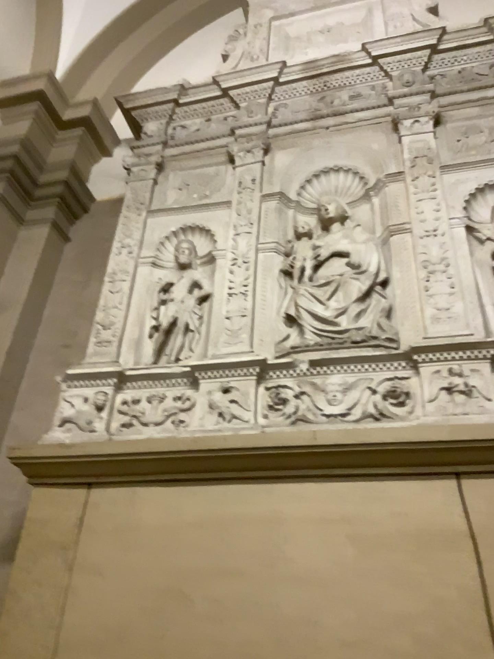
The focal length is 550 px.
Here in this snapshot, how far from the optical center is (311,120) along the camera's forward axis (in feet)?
9.16

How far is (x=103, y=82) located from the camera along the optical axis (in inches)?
141

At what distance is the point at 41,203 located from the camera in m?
2.90

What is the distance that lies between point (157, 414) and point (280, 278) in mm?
747

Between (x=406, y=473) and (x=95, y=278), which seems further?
(x=95, y=278)

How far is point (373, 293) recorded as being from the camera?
212cm

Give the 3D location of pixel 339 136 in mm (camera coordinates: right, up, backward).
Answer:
(447, 933, -2697)

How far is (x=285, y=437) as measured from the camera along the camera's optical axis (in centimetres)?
172

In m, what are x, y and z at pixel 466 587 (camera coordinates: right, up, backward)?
(0.58, -0.69, -1.47)

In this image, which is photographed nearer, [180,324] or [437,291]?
[437,291]

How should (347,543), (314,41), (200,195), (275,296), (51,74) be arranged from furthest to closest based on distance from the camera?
(51,74) > (314,41) > (200,195) > (275,296) > (347,543)

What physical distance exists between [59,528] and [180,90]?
2.37 meters

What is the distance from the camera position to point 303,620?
152 centimetres

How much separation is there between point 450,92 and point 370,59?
463 mm

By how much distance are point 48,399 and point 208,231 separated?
1.04 metres

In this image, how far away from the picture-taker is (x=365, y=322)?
2.05 meters

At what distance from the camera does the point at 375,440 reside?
1658 millimetres

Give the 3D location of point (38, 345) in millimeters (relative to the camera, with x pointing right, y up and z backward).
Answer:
(-991, -81, -2617)

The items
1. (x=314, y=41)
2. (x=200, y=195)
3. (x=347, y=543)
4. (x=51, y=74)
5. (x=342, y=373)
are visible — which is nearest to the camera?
(x=347, y=543)

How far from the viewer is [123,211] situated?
8.94 feet

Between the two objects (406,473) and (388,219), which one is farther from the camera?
(388,219)

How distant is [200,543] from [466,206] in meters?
1.65

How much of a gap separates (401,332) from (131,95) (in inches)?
85.6
